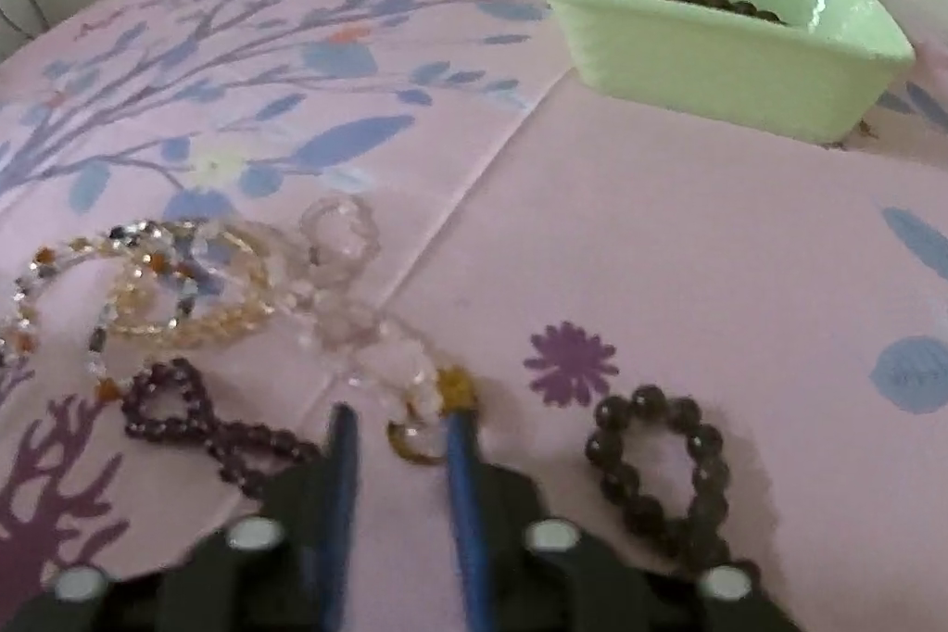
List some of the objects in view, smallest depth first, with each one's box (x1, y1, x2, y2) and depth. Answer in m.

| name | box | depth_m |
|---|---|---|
| black bead bracelet | [585, 385, 731, 573] | 0.104 |
| black bead bracelet | [121, 358, 322, 500] | 0.147 |

